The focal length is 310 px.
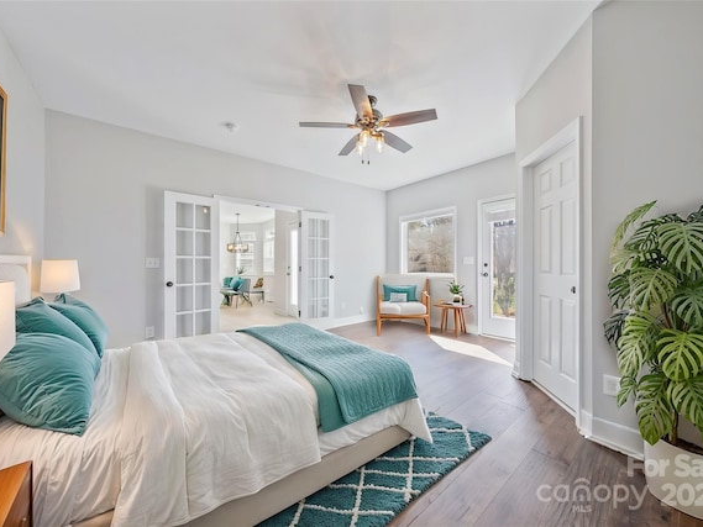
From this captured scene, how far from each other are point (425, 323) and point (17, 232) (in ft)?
16.1

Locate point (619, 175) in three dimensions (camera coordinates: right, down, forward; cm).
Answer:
(168, -55, 189)

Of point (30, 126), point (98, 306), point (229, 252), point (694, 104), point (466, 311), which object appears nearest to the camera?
point (694, 104)

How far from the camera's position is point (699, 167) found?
5.37 feet

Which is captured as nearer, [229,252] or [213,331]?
[213,331]

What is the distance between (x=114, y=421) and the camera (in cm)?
122

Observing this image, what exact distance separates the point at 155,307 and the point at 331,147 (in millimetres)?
2926

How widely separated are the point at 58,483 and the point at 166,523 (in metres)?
0.37

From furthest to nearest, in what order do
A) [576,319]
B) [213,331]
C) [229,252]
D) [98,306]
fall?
[229,252], [213,331], [98,306], [576,319]

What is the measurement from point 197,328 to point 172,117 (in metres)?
2.47

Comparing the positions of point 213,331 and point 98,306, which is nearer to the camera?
point 98,306

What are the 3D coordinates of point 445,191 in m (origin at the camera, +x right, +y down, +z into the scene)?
(1.63, -1.24, 5.34)

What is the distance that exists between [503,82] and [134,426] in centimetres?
336

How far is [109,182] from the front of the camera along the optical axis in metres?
3.46

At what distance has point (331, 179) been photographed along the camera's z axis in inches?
216

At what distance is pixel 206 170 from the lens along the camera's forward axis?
414 centimetres

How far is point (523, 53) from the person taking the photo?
7.54 feet

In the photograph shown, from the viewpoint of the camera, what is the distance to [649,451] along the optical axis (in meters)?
1.59

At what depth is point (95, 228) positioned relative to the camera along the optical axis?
338cm

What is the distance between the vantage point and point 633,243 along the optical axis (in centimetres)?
161

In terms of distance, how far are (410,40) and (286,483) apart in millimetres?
2751

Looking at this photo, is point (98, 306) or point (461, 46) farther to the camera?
point (98, 306)

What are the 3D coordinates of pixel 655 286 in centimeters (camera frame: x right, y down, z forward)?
(145, 11, 144)
